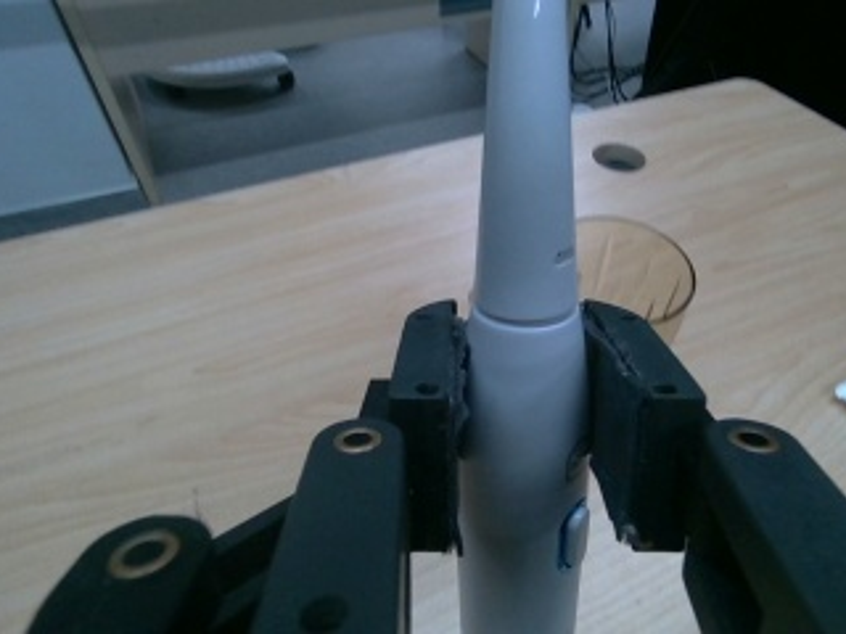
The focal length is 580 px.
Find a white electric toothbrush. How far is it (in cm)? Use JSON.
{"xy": [524, 463], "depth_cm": 9.3}
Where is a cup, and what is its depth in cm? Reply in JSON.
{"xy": [633, 265], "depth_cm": 31.0}
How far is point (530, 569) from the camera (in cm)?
10.4
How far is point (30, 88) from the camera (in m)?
1.089
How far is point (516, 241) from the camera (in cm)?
8.6
